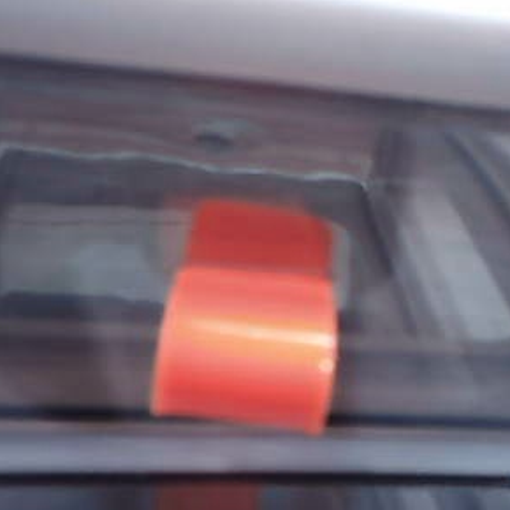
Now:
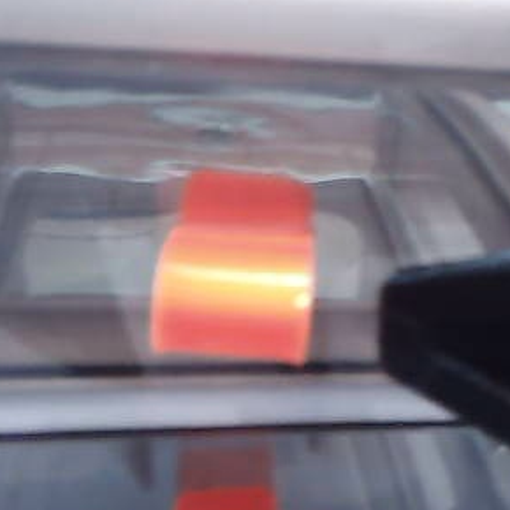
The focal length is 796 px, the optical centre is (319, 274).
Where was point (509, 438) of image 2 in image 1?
moved
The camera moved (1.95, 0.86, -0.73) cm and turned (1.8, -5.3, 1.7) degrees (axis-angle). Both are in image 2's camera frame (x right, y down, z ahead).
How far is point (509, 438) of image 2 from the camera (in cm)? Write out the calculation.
Match in image 1: it moved, so can't triangulate
Depth by eye: about 8.2 cm
